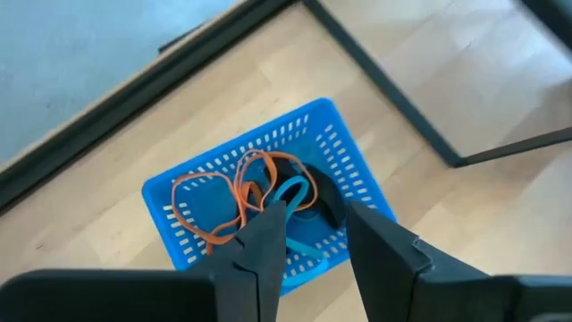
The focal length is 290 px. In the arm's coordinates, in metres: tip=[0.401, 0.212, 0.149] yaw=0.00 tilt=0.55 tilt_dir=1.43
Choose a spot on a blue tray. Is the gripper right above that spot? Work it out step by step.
Blue tray: pixel (307, 133)
Going straight down, the gripper lands at: (286, 219)
Error right in the picture: about 0.018 m
Error up in the picture: about 0.076 m
Picture right, in the arm's axes = (cos(yaw), sin(yaw)) = (cos(0.00), sin(0.00)) = (1.000, 0.000)
Picture up, in the arm's axes = (-sin(yaw), cos(yaw)) = (0.000, 1.000)
Move = error right * picture right + error up * picture up = 0.018 * (1.000, 0.000) + 0.076 * (0.000, 1.000) = (0.018, 0.076) m
Target = tip + move = (0.401, 0.212) + (0.018, 0.076) = (0.419, 0.288) m
Distance to move = sqrt(0.018^2 + 0.076^2) = 0.078 m
Lined up (within 0.02 m)? 0.078 >= 0.02, so no
